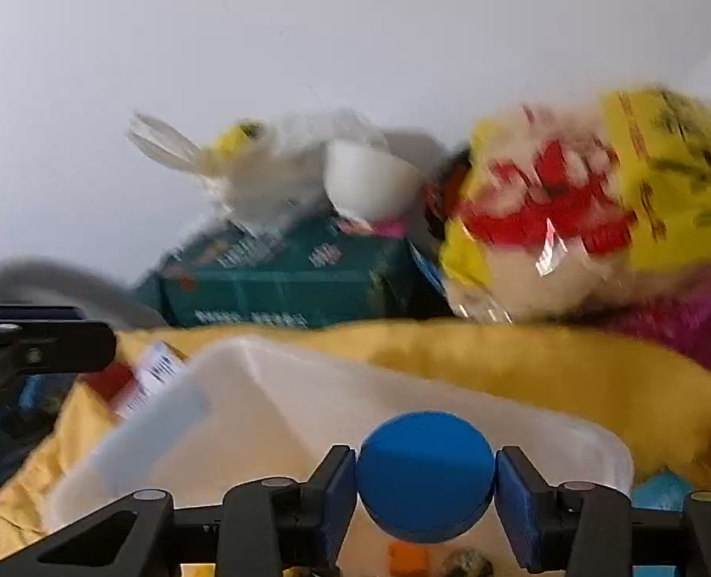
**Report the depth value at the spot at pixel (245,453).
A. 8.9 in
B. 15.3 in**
B.

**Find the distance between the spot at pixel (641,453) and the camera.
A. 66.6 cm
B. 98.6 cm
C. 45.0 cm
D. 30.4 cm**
D.

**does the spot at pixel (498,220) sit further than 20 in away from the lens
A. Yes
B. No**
B.

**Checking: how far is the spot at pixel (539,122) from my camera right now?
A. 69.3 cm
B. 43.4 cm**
B.

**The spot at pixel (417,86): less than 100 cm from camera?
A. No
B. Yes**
B.

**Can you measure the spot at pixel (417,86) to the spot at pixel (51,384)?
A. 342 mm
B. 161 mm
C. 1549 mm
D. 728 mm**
D.

